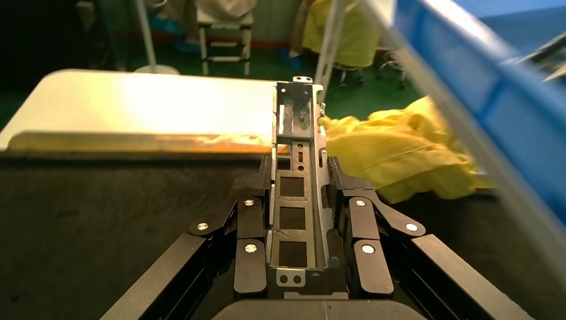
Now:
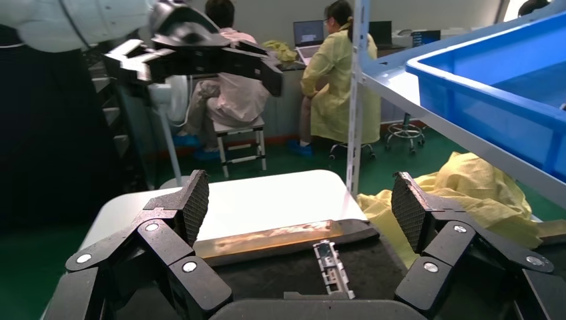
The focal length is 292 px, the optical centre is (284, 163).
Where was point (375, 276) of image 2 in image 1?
hidden
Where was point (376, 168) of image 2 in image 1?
[360, 94]
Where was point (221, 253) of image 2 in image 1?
[159, 149]
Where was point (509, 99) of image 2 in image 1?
[469, 31]
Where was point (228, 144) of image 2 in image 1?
[212, 39]
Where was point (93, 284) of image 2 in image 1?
on the gripper
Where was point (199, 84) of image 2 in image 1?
out of view
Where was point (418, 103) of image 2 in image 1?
[392, 21]
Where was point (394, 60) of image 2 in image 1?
out of view
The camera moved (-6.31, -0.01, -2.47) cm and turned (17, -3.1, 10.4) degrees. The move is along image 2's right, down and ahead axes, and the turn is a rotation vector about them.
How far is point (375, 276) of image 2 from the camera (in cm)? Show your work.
Match in image 1: hidden, so can't triangulate
Depth by eye ≈ 46.1 cm
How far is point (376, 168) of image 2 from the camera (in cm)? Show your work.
Match in image 1: (360, 94)
Lens distortion: small
Corrected for the turn = (360, 94) rotated by (-17, 3.1, -10.4) degrees = (369, 167)
Parallax in x = 369 - 376 = -7 px, too small to triangulate
Depth by eye ≈ 231.5 cm
